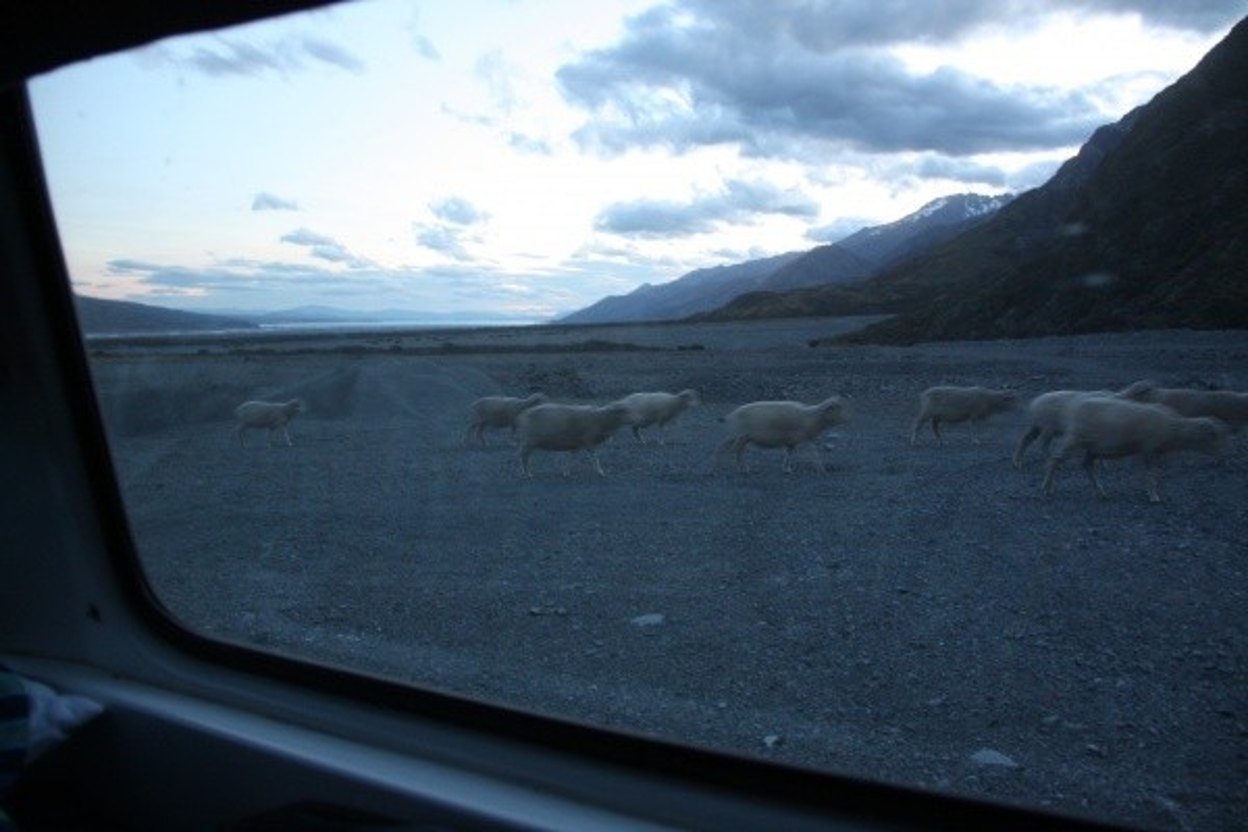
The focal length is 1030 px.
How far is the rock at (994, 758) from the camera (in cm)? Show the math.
Endpoints: (971, 758), (1017, 763)
Real span ≈ 10.2 cm
Apparent span = √((1017 - 971)² + (763 - 758)²) = 46 px
Depth = focal length × real span / apparent span = 1030 × 10.2 / 46 = 228.4 cm
